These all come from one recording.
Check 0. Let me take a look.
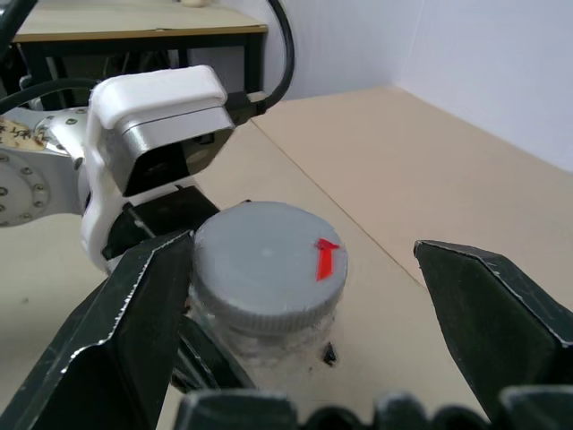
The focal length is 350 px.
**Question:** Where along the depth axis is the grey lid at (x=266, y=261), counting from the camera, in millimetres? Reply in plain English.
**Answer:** In camera coordinates, the grey lid at (x=266, y=261) has a depth of 102 mm.

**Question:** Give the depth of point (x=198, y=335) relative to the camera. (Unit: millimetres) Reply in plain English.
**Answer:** The camera sees point (x=198, y=335) at a depth of 111 mm.

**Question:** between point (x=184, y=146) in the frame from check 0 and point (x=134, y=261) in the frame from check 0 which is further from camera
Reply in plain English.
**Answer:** For point (x=184, y=146) in the frame from check 0 versus point (x=134, y=261) in the frame from check 0, the deeper object is point (x=184, y=146) in the frame from check 0.

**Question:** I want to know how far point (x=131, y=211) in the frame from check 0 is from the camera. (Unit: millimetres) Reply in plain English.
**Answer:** The camera sees point (x=131, y=211) in the frame from check 0 at a depth of 152 mm.

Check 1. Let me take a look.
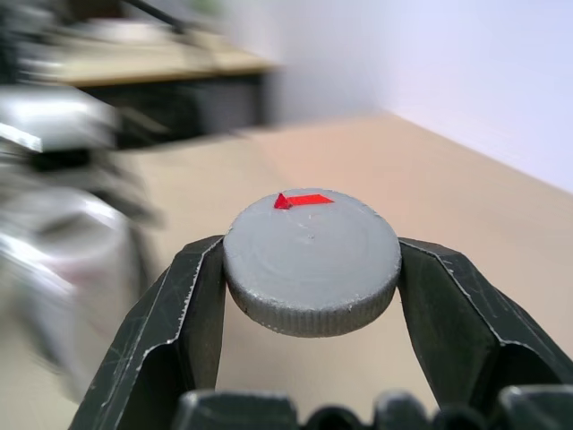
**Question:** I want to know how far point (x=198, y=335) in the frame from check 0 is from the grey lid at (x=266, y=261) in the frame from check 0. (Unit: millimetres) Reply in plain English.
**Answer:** The real-world distance between point (x=198, y=335) in the frame from check 0 and the grey lid at (x=266, y=261) in the frame from check 0 is approximately 34 mm.

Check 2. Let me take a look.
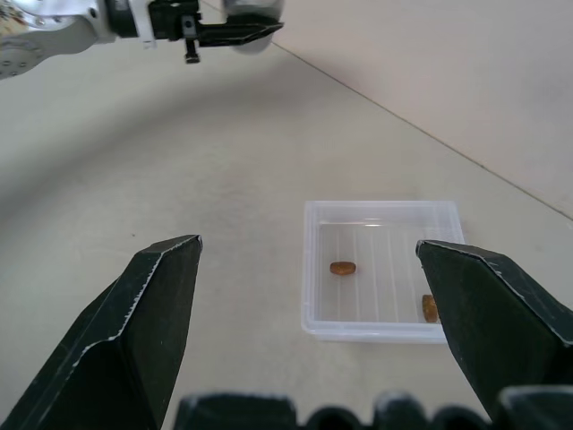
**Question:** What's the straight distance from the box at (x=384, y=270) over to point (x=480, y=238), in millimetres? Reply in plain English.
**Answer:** Measured point to point, the box at (x=384, y=270) and point (x=480, y=238) are 78 mm apart.

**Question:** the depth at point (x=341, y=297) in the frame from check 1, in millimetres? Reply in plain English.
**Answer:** Seen from the camera, point (x=341, y=297) in the frame from check 1 lies at a depth of 79 mm.

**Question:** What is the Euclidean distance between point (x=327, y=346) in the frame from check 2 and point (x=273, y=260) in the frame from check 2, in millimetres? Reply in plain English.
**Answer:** Between point (x=327, y=346) in the frame from check 2 and point (x=273, y=260) in the frame from check 2, the distance is 74 mm.

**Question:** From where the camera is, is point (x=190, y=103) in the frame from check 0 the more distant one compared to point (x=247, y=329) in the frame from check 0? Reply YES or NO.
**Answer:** YES

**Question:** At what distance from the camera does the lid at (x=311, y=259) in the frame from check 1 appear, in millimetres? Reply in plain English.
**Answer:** The lid at (x=311, y=259) in the frame from check 1 has a depth from the camera of 89 mm.

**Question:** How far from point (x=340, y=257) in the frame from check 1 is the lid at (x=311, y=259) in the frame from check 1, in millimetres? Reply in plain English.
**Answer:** The distance separating the lid at (x=311, y=259) in the frame from check 1 and point (x=340, y=257) in the frame from check 1 is roughly 7 mm.

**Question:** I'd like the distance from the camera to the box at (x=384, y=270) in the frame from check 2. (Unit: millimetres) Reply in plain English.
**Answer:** The camera is separated from the box at (x=384, y=270) in the frame from check 2 by 256 mm.

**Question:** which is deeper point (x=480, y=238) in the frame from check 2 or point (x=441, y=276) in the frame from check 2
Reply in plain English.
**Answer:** Comparing point (x=441, y=276) in the frame from check 2 and point (x=480, y=238) in the frame from check 2, the more distant object is point (x=480, y=238) in the frame from check 2.

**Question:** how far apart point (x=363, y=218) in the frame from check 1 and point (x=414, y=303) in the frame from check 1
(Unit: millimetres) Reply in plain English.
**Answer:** In the real scene, point (x=363, y=218) in the frame from check 1 and point (x=414, y=303) in the frame from check 1 are separated by 28 mm, point to point.

